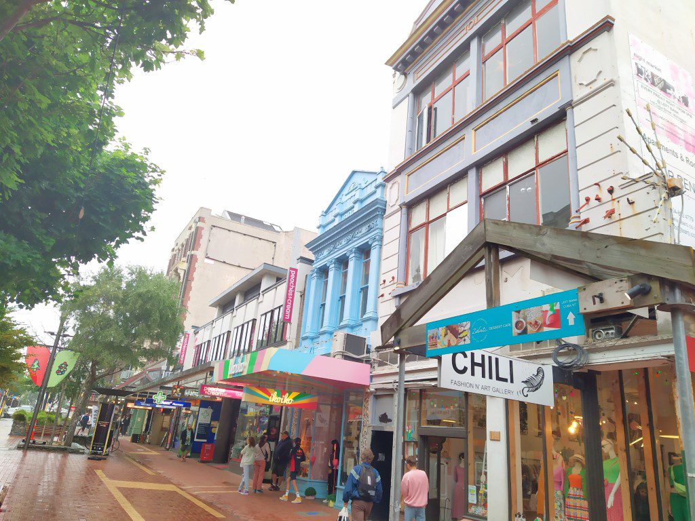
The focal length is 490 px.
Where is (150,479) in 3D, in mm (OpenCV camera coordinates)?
(-6176, 6857, 15438)

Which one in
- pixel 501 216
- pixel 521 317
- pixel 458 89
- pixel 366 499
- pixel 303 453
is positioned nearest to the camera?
pixel 521 317

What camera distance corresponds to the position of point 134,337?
27578 mm

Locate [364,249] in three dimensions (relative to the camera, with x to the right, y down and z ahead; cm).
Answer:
(57, -36, 1688)

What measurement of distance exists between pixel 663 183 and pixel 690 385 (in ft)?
14.7

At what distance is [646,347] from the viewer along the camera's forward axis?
22.2 feet

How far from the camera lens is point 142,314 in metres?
27.8

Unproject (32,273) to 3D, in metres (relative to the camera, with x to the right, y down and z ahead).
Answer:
(-5.94, 0.25, 9.30)

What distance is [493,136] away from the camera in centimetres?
1094

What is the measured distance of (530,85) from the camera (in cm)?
1034

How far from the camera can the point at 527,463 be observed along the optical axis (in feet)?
27.7

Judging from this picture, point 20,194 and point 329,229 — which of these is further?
point 329,229

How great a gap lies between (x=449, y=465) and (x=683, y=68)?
9160mm

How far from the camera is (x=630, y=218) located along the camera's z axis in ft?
24.3

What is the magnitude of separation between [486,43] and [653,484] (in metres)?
10.3

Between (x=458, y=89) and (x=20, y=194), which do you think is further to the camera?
(x=458, y=89)

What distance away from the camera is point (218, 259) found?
4447cm

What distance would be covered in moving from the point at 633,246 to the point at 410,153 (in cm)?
1031

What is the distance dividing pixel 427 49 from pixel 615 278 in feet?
39.6

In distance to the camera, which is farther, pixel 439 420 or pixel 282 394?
pixel 282 394

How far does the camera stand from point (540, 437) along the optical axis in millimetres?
8375

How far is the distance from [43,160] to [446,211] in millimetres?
8624

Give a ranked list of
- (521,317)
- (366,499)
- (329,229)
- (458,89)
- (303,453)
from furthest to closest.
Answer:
(329,229), (303,453), (458,89), (366,499), (521,317)
